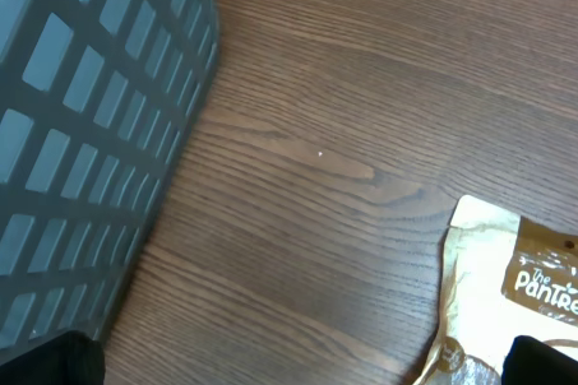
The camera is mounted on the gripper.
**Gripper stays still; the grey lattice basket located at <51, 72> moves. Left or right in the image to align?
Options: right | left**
right

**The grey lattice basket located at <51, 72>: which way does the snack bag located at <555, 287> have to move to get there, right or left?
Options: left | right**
left

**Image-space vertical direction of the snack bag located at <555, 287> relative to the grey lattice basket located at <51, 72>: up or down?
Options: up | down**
down

